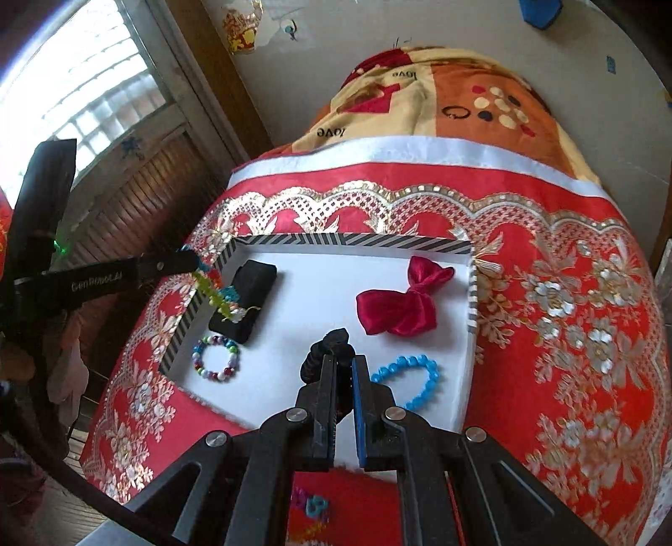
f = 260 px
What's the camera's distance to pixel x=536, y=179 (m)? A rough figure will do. 0.25 meters.
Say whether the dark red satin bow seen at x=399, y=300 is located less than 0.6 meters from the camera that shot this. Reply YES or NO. YES.
